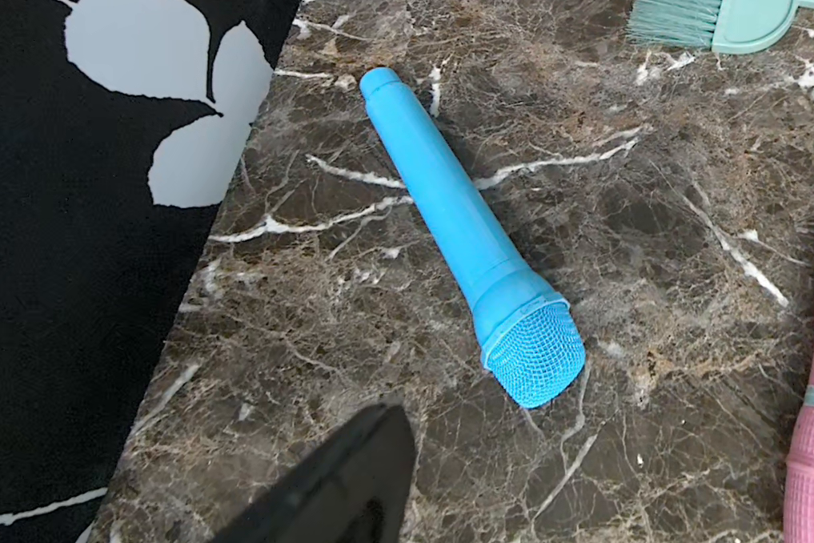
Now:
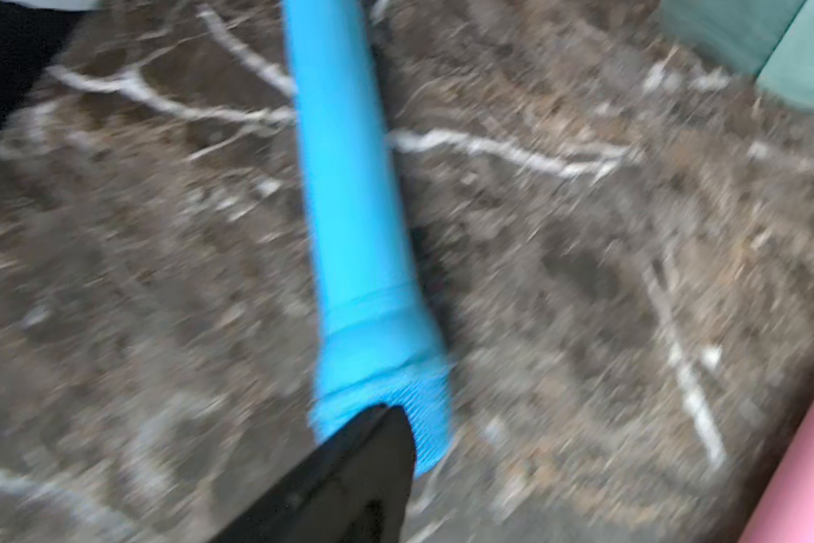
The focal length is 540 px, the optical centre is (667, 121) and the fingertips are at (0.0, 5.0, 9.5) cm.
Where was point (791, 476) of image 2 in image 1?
out of view
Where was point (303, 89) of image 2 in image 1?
[404, 164]
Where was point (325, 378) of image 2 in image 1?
[483, 326]
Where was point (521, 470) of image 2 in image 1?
[644, 370]
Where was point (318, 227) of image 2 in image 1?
[444, 242]
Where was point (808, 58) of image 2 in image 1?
[741, 20]
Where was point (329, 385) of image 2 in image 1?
[485, 330]
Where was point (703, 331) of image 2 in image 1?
[739, 221]
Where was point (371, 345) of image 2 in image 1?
[505, 293]
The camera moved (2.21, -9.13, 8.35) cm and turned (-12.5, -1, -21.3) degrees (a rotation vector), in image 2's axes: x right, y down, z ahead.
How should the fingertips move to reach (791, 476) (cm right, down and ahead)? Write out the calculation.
Same point in image 1: out of view, so can't triangulate
Depth ≈ 21.4 cm
Right of the camera ≈ 4.9 cm
Down from the camera ≈ 13.2 cm
From the fingertips = (right, down, depth) - fingertips = (4.9, 13.2, 21.4) - (0.0, 5.0, 9.5) = (4.9, 8.2, 11.9) cm
Would closing now pinch that exact spot? no
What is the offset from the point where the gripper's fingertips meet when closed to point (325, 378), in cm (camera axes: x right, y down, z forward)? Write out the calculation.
Same point in image 1: (483, 326)
Lens distortion: small
Without the rotation = (483, 326) rotated by (12.5, 1, 21.3) degrees = (463, 128)
Disparity in y = 128 - 378 = -250 px
Pixels from centre = 128 - 121 = 7 px
Depth = (focal length * move down - pixels from centre * move ahead) / disparity = (540 * (-9.13) - 7 * 8.35) / (-250) = (-4930.2 - 58.45) / (-250) = -4988.65 / (-250) = 20.0 cm
Right of the camera ≈ -12.7 cm
Down from the camera ≈ 8.9 cm
From the fingertips = (right, down, depth) - fingertips = (-12.7, 8.9, 20.0) - (0.0, 5.0, 9.5) = (-12.7, 3.9, 10.5) cm
Would closing now pinch that exact spot? no
